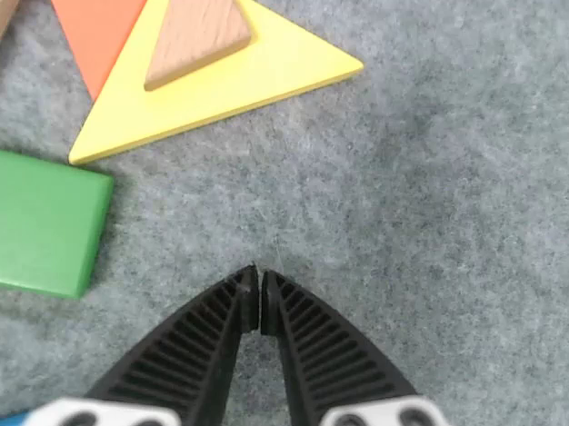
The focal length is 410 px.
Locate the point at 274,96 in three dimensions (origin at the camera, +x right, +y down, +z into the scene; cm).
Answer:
(-0.3, -3.7, 12.9)

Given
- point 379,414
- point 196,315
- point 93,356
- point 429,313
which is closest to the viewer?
point 379,414

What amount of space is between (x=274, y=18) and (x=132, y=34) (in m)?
0.043

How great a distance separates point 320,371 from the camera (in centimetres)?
8.8

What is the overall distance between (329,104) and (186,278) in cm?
7.6

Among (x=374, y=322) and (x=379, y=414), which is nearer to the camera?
(x=379, y=414)

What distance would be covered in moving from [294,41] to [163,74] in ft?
0.138

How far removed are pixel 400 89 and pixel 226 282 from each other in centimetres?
9.3

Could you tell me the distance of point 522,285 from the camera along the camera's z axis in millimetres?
155

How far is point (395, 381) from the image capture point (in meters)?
0.083

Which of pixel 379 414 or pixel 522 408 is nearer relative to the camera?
pixel 379 414

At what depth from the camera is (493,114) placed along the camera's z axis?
6.09 inches

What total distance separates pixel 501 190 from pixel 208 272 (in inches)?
4.43

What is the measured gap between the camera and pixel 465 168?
0.152 meters

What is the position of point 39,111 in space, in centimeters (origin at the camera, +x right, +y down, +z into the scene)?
(-7.3, -3.0, 12.3)

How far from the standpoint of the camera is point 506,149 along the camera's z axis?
6.12 inches

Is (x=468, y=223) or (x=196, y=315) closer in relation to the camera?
(x=196, y=315)

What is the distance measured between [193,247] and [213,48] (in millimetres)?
61

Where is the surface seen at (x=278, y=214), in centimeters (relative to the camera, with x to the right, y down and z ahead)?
(-0.2, 0.1, 13.6)

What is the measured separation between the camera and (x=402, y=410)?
7.5cm

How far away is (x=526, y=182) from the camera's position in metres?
0.157

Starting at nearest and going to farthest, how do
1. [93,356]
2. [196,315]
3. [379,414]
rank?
1. [379,414]
2. [196,315]
3. [93,356]

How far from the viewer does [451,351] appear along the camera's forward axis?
0.148 metres
